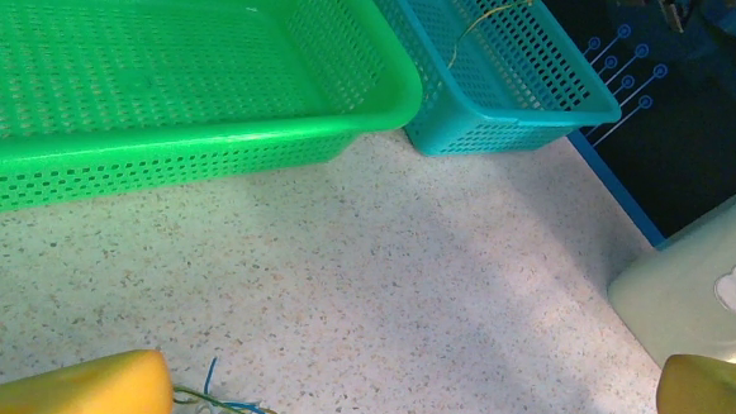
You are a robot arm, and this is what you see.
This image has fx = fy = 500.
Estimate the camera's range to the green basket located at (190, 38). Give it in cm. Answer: 43.5
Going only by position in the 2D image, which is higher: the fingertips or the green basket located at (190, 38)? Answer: the green basket located at (190, 38)
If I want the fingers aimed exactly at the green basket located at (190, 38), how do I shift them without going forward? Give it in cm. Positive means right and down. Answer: (-19.9, -0.2)
